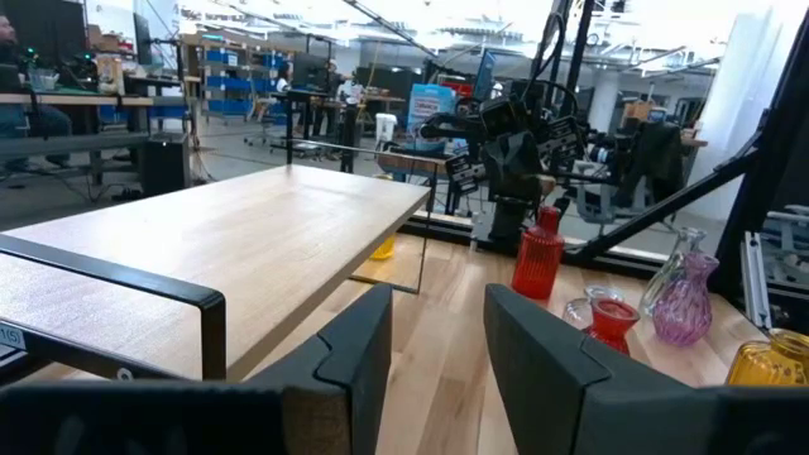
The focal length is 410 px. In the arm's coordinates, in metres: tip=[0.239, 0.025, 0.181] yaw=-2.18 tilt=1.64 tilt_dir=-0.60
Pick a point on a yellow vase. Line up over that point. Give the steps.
Yellow vase: at (771, 362)
Going straight down, the gripper lands: below the picture
Error right in the picture ≈ 0.226 m
Error up in the picture ≈ 0.122 m
Picture right, in the arm's axes = (cos(yaw), sin(yaw)) = (cos(-2.18), sin(-2.18)) = (-0.572, -0.820)
Picture up, in the arm's axes = (-sin(yaw), cos(yaw)) = (0.820, -0.572)
Move = error right × picture right + error up × picture up = 0.226 × (-0.572, -0.820) + 0.122 × (0.820, -0.572) = (-0.029, -0.255) m
Goal = tip + move = (0.239, 0.025) + (-0.029, -0.255) = (0.210, -0.230) m
Length of the move = √((-0.029)² + (-0.255)²) = 0.257 m
Already lined up (within 0.02 m)? 0.257 ≥ 0.02, so no
